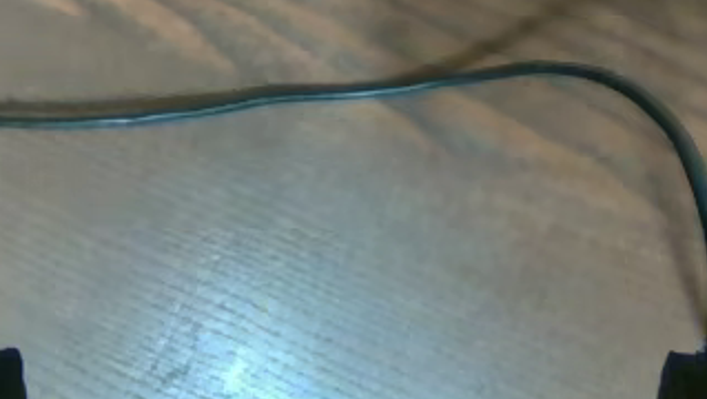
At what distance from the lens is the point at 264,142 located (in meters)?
0.252

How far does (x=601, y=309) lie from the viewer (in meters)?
0.246

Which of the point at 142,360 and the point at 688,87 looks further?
the point at 142,360

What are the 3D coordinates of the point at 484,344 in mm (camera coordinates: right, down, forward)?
(44, 49, 250)

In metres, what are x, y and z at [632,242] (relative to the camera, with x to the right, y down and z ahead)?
(0.093, 0.014, 0.244)

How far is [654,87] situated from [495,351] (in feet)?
0.340

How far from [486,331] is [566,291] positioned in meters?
0.030

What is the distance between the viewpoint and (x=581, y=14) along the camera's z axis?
0.239 metres

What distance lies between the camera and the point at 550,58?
0.792 feet

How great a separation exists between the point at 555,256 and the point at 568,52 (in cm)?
6.9

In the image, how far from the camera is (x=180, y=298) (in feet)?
0.849

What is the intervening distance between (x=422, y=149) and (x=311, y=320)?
71mm

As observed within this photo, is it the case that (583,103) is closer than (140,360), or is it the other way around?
(583,103)

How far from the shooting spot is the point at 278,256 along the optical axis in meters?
0.255

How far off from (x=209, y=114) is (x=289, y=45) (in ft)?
0.122

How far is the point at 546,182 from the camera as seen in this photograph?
0.245 m

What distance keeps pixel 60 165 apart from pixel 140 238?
4.0 centimetres

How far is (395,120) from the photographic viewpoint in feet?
0.812

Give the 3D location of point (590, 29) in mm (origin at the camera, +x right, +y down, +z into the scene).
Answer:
(80, -57, 240)

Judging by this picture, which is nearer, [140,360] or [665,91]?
[665,91]

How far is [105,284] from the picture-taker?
0.261m
